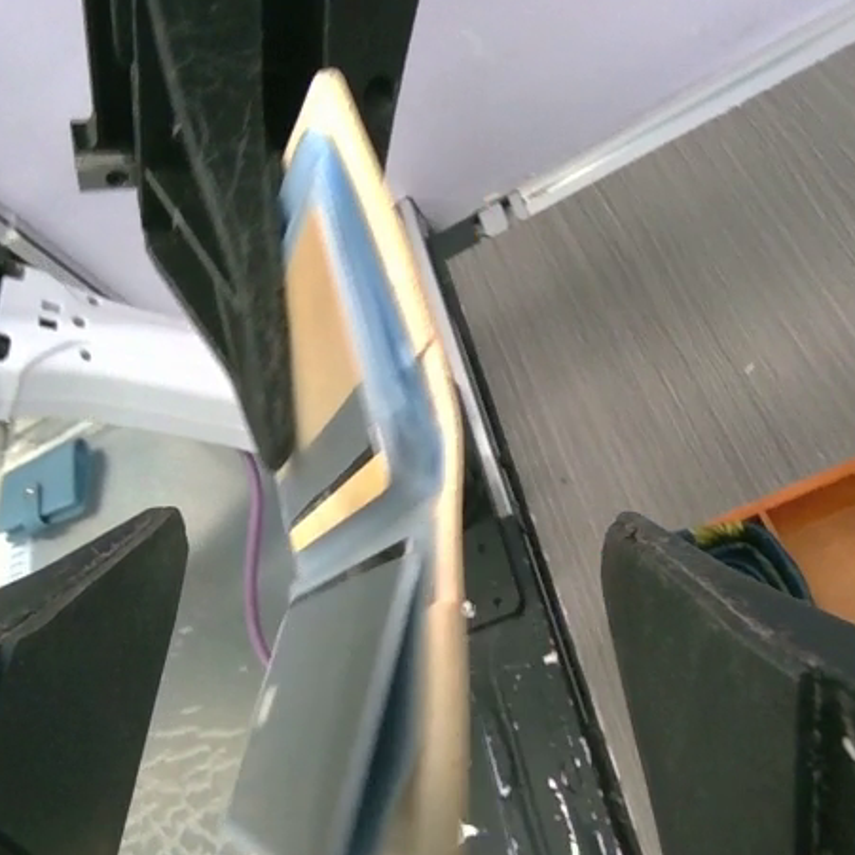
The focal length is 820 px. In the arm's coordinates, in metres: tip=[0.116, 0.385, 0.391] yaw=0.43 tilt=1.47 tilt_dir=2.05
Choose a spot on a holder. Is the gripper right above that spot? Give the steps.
Holder: at (364, 321)
Going straight down, the gripper lands at: (386, 524)
Gap right in the image ≈ 0.010 m, after correcting for the viewing angle (in raw pixels, the point is left of the landing spot)
Gap up in the image ≈ 0.024 m
Image right, in the arm's axes = (cos(yaw), sin(yaw)) = (cos(0.43), sin(0.43)) = (0.909, 0.417)
Image up, in the arm's axes = (-sin(yaw), cos(yaw)) = (-0.417, 0.909)
Move = gap right × image right + gap up × image up = 0.010 × (0.909, 0.417) + 0.024 × (-0.417, 0.909) = (-0.001, 0.026) m
New position = tip + move = (0.116, 0.385) + (-0.001, 0.026) = (0.115, 0.411) m
Distance to move = √((-0.001)² + 0.026²) = 0.026 m
Lined up (within 0.02 m)? 0.026 ≥ 0.02, so no
